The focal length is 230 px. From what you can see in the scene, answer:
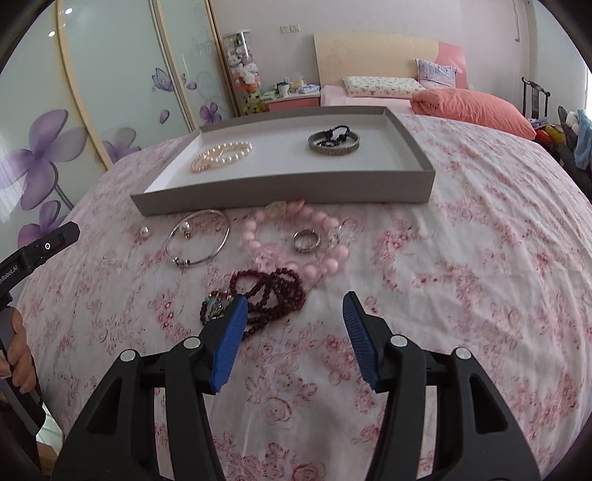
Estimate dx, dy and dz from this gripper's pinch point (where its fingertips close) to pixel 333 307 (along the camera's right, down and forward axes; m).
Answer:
(0.023, 0.005, 0.006)

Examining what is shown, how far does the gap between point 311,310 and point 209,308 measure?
0.229ft

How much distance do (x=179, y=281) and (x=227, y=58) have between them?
2221 millimetres

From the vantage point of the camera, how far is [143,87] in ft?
2.829

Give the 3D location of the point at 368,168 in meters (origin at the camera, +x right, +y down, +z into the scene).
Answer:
(0.079, -0.077, 0.230)

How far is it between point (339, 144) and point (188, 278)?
0.758 feet

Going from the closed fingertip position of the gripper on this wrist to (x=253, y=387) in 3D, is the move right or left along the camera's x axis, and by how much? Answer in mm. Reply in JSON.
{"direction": "left", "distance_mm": 25}

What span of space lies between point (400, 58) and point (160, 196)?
225.2 cm

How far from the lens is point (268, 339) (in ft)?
0.416

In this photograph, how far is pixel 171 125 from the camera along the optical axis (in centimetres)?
118.0

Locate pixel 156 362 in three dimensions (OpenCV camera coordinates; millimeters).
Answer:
(-53, 47, 66)

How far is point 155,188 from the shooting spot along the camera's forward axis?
0.863ft

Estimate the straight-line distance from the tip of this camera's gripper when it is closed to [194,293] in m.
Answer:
0.082

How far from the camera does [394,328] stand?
0.388ft

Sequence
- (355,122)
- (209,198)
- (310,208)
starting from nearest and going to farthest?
1. (310,208)
2. (209,198)
3. (355,122)

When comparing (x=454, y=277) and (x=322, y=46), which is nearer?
(x=454, y=277)

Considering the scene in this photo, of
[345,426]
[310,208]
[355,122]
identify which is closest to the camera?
[345,426]

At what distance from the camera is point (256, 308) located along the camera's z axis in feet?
0.452

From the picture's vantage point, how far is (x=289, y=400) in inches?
3.96

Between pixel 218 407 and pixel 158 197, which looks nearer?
pixel 218 407

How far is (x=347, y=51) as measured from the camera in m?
1.455

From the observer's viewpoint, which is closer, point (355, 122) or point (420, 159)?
point (420, 159)

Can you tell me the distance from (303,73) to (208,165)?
2.049 metres

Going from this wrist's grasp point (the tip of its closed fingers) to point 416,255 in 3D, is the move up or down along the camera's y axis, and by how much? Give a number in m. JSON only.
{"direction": "up", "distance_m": 0.025}

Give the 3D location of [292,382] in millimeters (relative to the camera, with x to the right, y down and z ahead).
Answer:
(-2, 77, 108)

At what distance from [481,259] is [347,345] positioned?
124 millimetres

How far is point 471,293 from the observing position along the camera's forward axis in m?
0.119
